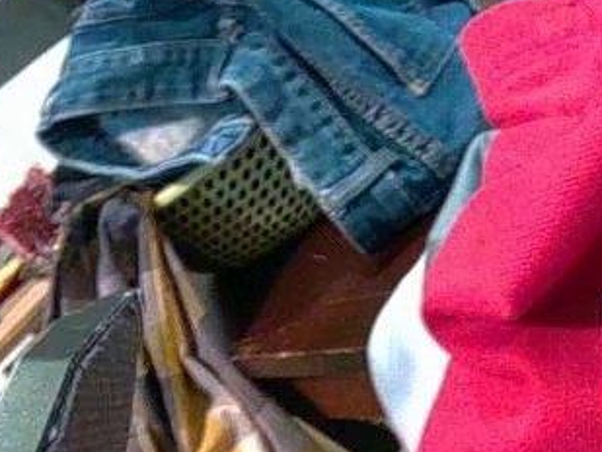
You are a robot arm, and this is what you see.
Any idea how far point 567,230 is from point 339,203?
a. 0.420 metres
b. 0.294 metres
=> b.
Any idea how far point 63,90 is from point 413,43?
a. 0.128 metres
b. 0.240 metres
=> b.
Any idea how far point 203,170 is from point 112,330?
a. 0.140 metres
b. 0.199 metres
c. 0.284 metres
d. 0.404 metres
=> d.
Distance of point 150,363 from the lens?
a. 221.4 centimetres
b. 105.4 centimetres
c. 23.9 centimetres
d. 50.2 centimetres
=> d.
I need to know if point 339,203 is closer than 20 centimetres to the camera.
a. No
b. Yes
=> a.
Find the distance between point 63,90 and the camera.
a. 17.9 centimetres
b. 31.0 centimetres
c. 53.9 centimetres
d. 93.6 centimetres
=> c.
